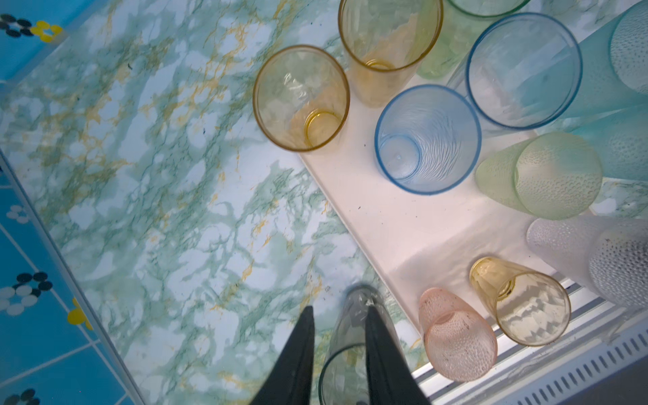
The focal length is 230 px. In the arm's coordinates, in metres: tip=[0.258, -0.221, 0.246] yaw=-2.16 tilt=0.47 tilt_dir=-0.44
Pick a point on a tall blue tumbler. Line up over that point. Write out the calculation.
Tall blue tumbler: at (601, 85)
Going straight down, the gripper lands at: (346, 228)
Error right in the picture ≈ 0.237 m
Error up in the picture ≈ 0.139 m
Picture right, in the arm's axes = (cos(yaw), sin(yaw)) = (cos(-2.16), sin(-2.16)) = (-0.556, -0.831)
Picture up, in the arm's axes = (-sin(yaw), cos(yaw)) = (0.831, -0.556)
Move = error right × picture right + error up × picture up = 0.237 × (-0.556, -0.831) + 0.139 × (0.831, -0.556) = (-0.016, -0.274) m
Goal = tip + move = (0.258, -0.221) + (-0.016, -0.274) = (0.242, -0.495) m
Length of the move = √((-0.016)² + (-0.274)²) = 0.274 m
Lined up before the move (within 0.02 m)? 0.274 ≥ 0.02, so no
